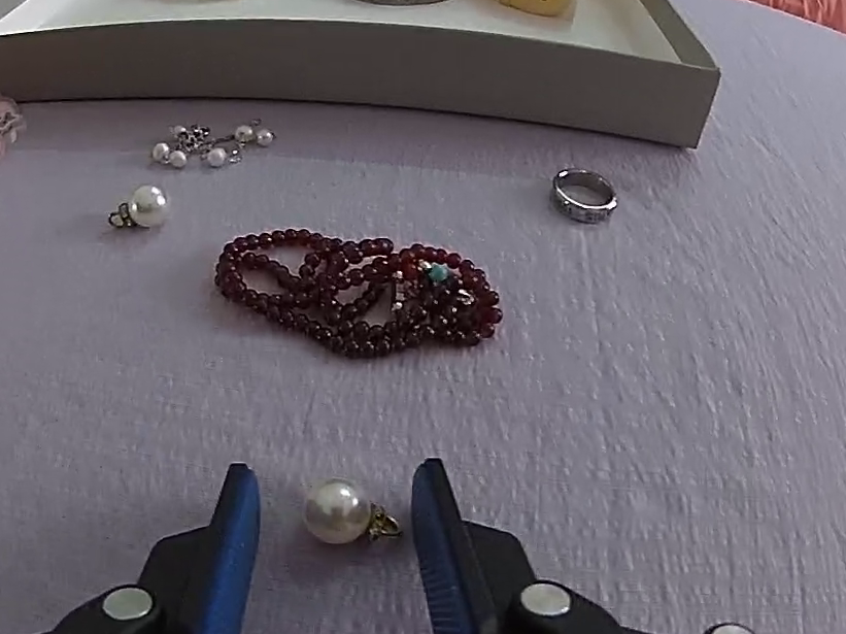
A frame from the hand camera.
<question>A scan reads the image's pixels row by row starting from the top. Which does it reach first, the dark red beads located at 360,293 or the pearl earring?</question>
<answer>the dark red beads</answer>
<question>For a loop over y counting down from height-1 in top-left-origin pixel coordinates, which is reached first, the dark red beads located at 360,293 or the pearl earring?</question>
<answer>the pearl earring</answer>
